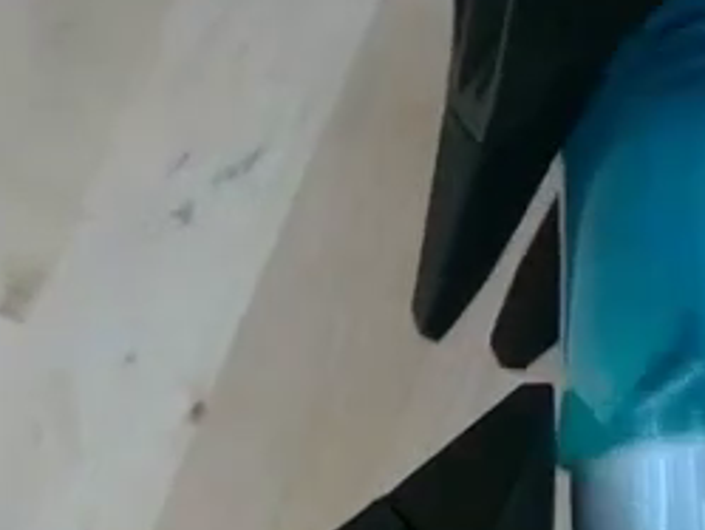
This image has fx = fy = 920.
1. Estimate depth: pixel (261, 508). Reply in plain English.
Pixel (261, 508) sits about 243 mm away.
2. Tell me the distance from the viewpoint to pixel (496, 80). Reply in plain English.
Estimated at 125 mm.
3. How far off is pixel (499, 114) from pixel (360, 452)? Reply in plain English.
It comes to 136 mm.
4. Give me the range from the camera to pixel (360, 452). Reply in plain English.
Depth: 243 mm.
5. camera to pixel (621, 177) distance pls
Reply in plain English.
Roughly 114 mm.
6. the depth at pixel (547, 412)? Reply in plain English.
Somewhere near 96 mm.
